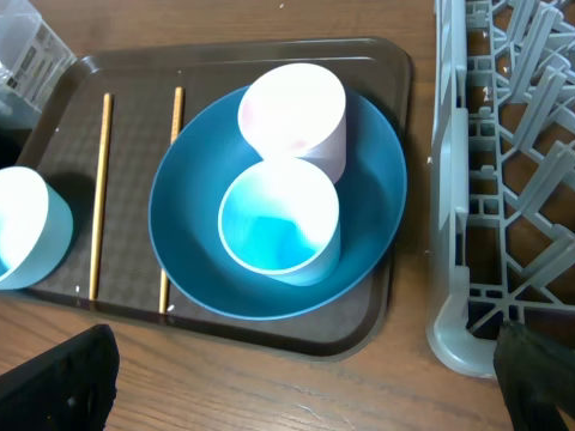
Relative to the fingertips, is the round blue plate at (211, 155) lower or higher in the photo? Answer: The round blue plate at (211, 155) is higher in the photo.
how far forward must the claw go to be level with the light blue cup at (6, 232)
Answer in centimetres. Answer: 27.6 cm or so.
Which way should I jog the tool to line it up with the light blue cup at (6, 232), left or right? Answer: Left!
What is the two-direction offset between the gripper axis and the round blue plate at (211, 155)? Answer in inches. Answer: The gripper should go 3.1 in left and 1.0 in down.
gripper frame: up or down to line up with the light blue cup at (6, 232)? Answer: In the gripper's own frame, pointing straight at the light blue cup at (6, 232) requires the gripper to move down.
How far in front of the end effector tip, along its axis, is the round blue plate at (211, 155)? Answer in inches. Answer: Around 10.4 in forward.
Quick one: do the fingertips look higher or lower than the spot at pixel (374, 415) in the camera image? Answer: The fingertips are higher in the camera image.
